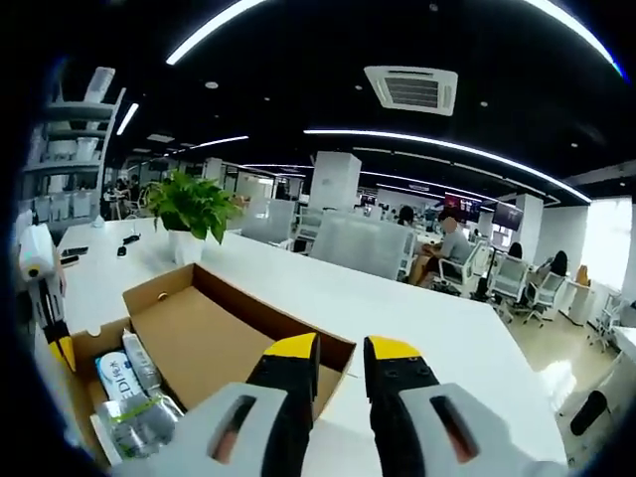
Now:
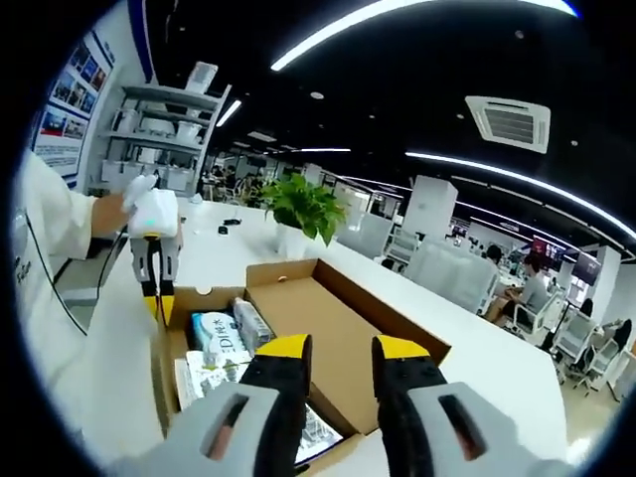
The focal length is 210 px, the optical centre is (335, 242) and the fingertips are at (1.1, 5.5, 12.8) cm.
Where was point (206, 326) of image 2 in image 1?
[105, 371]
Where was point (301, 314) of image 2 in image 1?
[182, 336]
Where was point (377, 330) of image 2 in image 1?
[267, 338]
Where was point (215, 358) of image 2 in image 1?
[120, 406]
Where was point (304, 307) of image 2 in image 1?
[185, 327]
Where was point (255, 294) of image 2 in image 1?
[138, 323]
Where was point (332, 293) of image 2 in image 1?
[215, 302]
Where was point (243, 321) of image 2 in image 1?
[131, 358]
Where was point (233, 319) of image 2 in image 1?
[126, 357]
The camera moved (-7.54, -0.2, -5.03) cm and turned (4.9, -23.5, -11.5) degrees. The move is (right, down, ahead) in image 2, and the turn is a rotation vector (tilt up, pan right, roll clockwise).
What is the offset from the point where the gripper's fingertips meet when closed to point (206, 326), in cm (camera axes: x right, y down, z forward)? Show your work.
Match in image 1: (105, 371)
Lens distortion: too large to triangulate
Depth ~ 23.9 cm
Right of the camera ~ -18.4 cm
Down from the camera ~ 12.0 cm
Offset = (right, down, depth) - fingertips = (-18.4, 12.0, 23.9) - (1.1, 5.5, 12.8) = (-19.5, 6.5, 11.1) cm
Between the fingers? no
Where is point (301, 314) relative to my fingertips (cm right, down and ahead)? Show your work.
Match in image 1: (182, 336)
Lens distortion: too large to triangulate
Depth ~ 30.3 cm
Right of the camera ~ -5.1 cm
Down from the camera ~ 11.1 cm
Offset = (right, down, depth) - fingertips = (-5.1, 11.1, 30.3) - (1.1, 5.5, 12.8) = (-6.2, 5.6, 17.5) cm
Between the fingers? no
